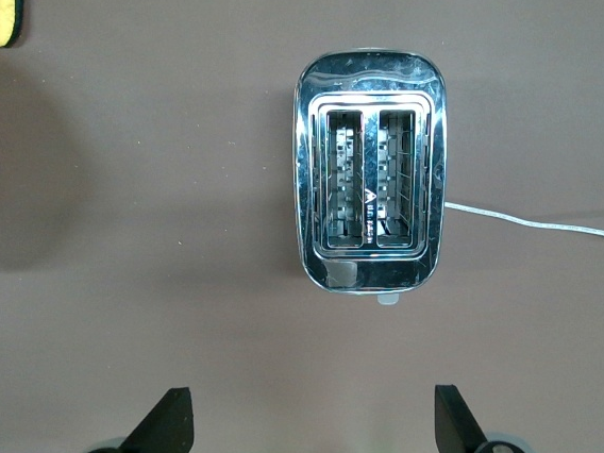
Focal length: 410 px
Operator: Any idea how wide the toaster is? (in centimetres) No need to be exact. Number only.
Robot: 15
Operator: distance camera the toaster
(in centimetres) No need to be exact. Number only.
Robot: 41
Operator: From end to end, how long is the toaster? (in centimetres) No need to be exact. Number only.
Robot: 24
